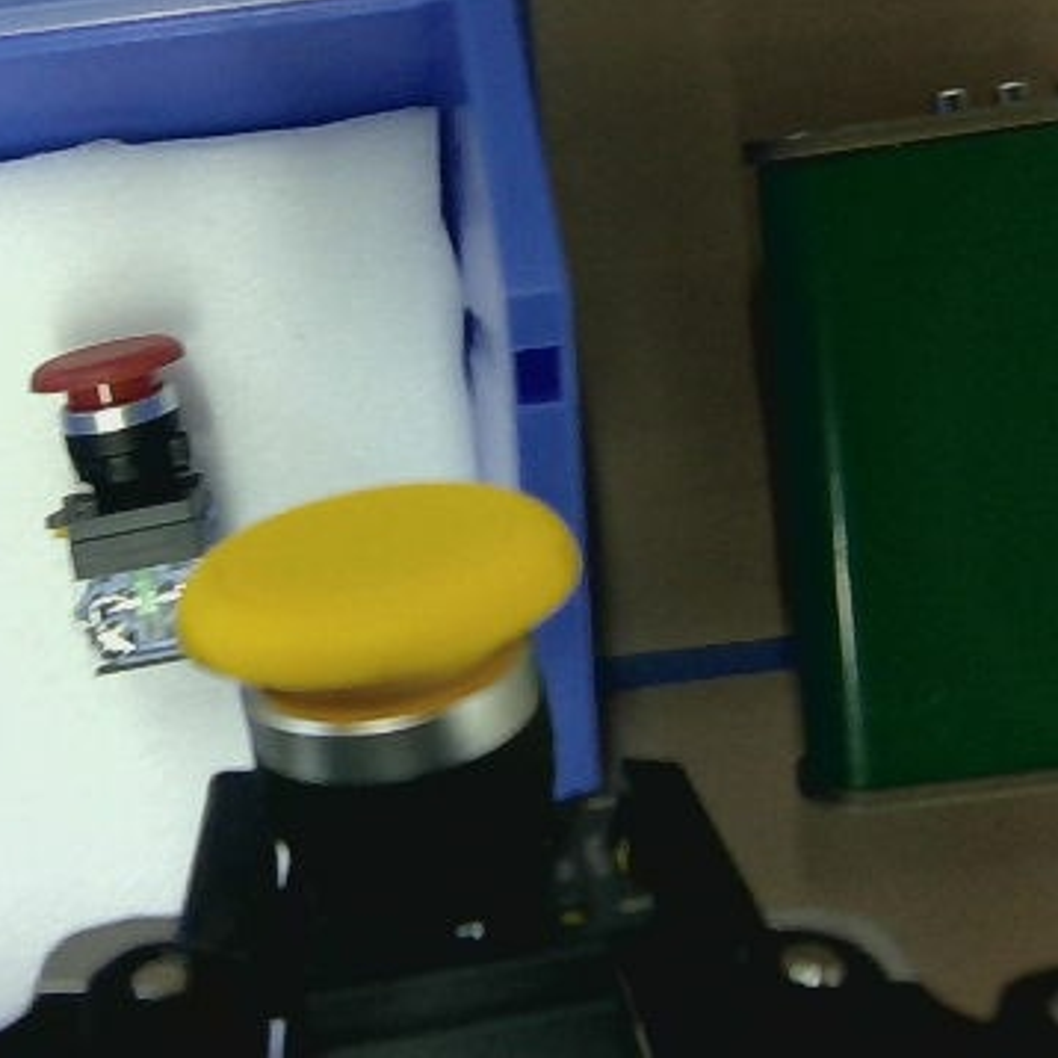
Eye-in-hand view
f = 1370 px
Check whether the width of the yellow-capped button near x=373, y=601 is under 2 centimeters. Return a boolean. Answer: False
